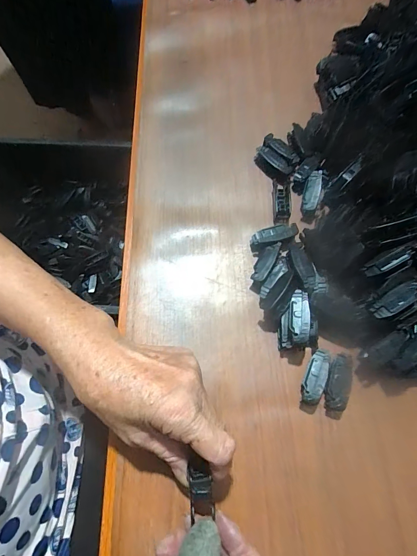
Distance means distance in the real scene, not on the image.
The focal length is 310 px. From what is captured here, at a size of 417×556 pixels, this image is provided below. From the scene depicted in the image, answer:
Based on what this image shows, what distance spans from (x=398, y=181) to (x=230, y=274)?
0.588 ft

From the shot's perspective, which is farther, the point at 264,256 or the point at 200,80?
the point at 200,80

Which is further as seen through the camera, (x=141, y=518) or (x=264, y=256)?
(x=264, y=256)

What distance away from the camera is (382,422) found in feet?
0.92

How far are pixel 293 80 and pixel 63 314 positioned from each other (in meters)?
0.41

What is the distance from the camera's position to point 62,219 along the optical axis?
0.80 meters

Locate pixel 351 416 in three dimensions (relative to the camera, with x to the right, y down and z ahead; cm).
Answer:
(12.7, 12.3, 27.9)

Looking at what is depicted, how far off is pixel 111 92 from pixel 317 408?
3.494ft

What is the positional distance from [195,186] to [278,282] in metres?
0.15

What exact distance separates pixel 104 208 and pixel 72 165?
153 mm

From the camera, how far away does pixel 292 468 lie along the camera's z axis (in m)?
0.26

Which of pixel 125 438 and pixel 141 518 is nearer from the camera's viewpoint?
pixel 125 438

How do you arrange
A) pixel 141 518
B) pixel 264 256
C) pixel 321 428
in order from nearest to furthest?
pixel 141 518, pixel 321 428, pixel 264 256

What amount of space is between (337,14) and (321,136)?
0.953ft

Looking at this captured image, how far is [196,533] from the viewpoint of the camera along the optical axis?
0.654 feet

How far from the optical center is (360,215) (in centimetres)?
29.7

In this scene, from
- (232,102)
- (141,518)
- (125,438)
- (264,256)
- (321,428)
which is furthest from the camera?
(232,102)

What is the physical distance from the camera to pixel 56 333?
22.3cm

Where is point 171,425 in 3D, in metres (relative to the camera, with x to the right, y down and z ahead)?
(-0.023, 0.092, 0.197)

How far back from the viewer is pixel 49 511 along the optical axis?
31.3cm

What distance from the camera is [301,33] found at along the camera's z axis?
1.541 feet

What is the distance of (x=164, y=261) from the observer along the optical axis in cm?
32.9

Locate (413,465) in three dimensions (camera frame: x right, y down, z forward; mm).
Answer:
(175, 160, 267)
